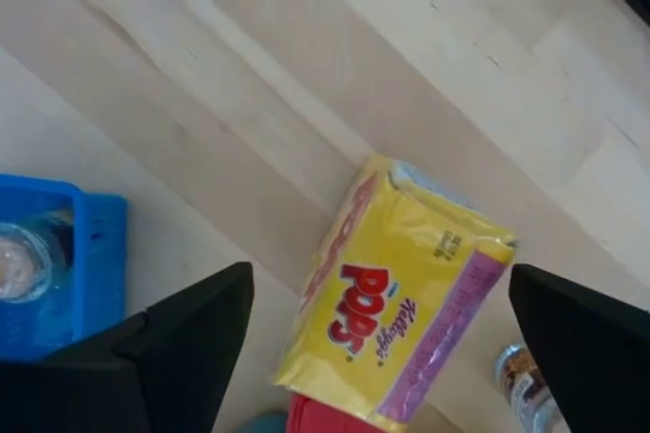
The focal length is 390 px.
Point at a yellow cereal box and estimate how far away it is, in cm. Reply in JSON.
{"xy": [414, 257], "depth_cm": 10.2}
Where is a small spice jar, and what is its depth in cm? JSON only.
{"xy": [521, 383], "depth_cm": 21.3}
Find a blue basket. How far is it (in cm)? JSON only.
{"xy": [16, 331], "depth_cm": 23.6}
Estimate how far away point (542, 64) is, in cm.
21.2
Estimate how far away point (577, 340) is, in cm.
8.0
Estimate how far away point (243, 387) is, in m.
0.245
